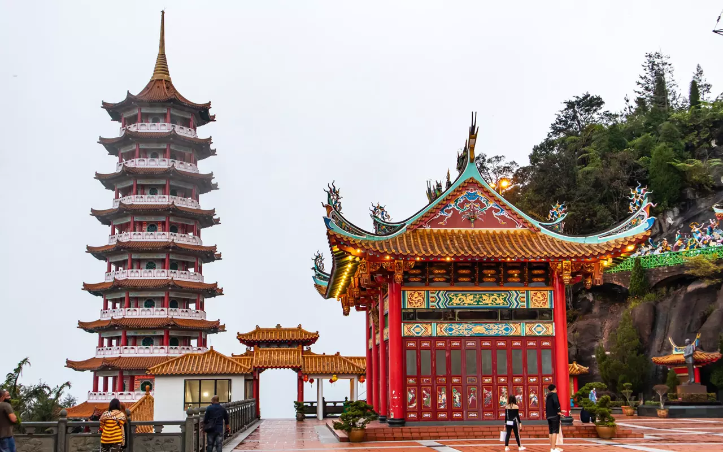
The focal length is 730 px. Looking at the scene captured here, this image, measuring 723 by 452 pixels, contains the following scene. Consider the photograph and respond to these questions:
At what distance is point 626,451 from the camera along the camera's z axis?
52.7ft

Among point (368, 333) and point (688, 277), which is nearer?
point (368, 333)

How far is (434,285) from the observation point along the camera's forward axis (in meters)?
21.0

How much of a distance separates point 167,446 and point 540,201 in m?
43.6

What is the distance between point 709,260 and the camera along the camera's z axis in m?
39.9

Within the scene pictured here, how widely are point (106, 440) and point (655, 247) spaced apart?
40.1 meters

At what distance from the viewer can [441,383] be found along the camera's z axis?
2053 cm

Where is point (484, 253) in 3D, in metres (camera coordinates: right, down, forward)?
(3.38, 0.75, 20.12)

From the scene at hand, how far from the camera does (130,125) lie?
180ft

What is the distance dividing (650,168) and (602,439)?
3599cm

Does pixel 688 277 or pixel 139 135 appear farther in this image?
pixel 139 135

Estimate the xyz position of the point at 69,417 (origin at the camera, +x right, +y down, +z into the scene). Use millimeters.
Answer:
(-17339, 11364, 43656)

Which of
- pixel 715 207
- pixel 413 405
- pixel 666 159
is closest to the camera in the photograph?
pixel 413 405

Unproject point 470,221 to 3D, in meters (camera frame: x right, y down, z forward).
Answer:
(3.24, -0.13, 21.86)

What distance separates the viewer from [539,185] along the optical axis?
5528cm

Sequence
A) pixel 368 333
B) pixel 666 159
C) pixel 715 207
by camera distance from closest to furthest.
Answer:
pixel 368 333, pixel 715 207, pixel 666 159

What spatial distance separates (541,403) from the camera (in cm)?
2055

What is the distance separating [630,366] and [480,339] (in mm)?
20871

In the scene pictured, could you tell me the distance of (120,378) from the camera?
47750mm

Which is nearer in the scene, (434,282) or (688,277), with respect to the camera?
(434,282)

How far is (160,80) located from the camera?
56.3 metres

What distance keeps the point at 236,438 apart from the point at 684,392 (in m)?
20.5

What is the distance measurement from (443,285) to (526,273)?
7.91 feet
